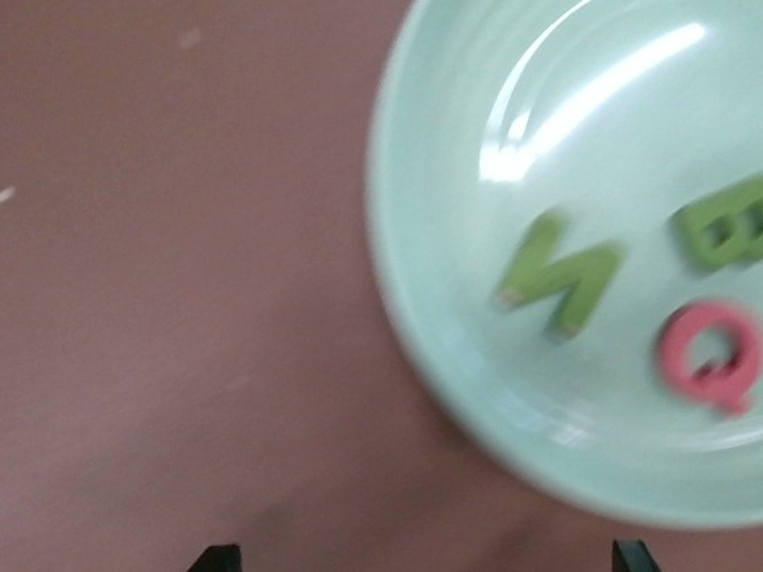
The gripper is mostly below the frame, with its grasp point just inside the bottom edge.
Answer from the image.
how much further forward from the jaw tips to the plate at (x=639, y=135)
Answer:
1.7 inches
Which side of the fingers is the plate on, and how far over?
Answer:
right 2.5 inches
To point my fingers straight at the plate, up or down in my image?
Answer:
up
